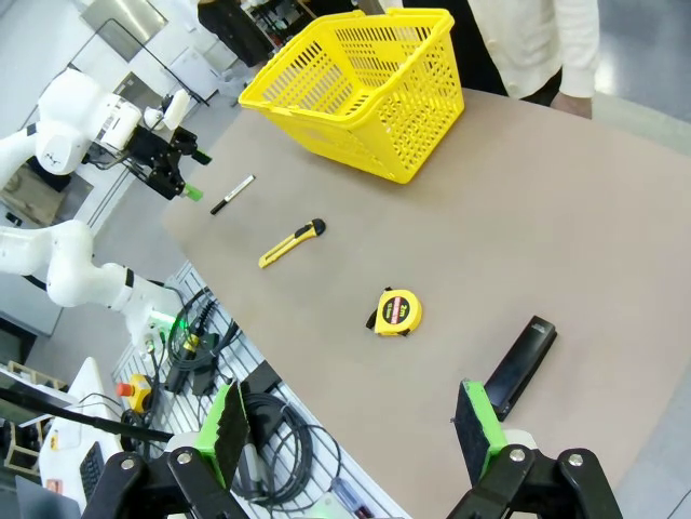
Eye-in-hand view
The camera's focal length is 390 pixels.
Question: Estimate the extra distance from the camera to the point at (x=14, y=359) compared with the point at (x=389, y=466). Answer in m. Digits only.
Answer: 3.14

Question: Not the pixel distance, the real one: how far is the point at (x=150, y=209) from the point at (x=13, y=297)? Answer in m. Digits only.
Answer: 2.17

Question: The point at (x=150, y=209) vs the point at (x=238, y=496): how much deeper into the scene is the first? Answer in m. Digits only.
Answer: 2.74

